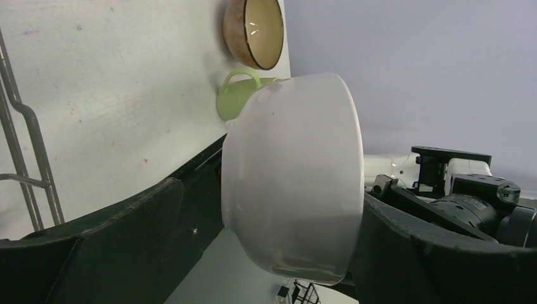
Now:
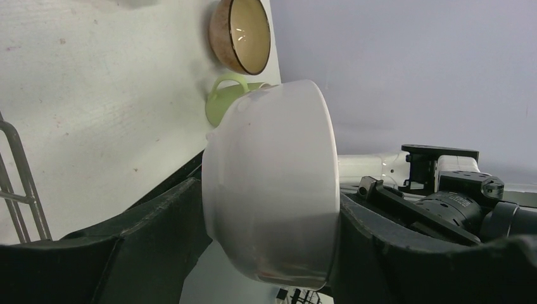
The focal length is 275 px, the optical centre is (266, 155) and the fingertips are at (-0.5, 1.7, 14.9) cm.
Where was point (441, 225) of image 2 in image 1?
[459, 226]
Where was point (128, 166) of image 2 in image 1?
[138, 156]
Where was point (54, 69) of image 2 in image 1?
[69, 55]
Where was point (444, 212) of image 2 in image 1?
[460, 214]
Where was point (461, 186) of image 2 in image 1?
[476, 189]
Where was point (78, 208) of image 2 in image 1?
[89, 195]
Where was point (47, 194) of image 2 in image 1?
[59, 180]
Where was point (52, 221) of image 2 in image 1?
[64, 207]
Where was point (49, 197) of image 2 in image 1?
[60, 184]
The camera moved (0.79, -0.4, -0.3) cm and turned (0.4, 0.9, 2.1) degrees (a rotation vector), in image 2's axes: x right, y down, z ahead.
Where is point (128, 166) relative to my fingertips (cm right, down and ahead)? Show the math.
In image 1: (138, 156)
Lens distortion: small
Corrected for the turn = (138, 156) rotated by (-0.4, -0.9, -2.1) degrees = (133, 163)
Disparity in x = 133 - 128 = 5 px, too small to triangulate
Estimated depth ≈ 33.4 cm
Right of the camera = (x - centre x) · depth / focal length = (128 - 266) · 33.4 / 275 = -16.8 cm
Down from the camera = (y - centre y) · depth / focal length = (166 - 155) · 33.4 / 275 = 1.3 cm
Offset = (right, down, depth) - fingertips = (-16.8, 1.3, 33.4) - (-0.5, 1.7, 14.9) = (-16.3, -0.4, 18.5) cm
If I closed now, would that point be between the fingertips? no
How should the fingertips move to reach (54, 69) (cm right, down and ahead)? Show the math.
In image 1: (69, 55)
Lens distortion: small
Corrected for the turn = (69, 55) rotated by (-0.4, -0.9, -2.1) degrees = (59, 63)
Disparity in y = 63 - 69 = -6 px, too small to triangulate
Estimated depth ≈ 25.5 cm
Right of the camera ≈ -20.1 cm
Down from the camera ≈ -8.1 cm
Offset = (right, down, depth) - fingertips = (-20.1, -8.1, 25.5) - (-0.5, 1.7, 14.9) = (-19.6, -9.8, 10.6) cm
If I closed now, would that point be between the fingertips? no
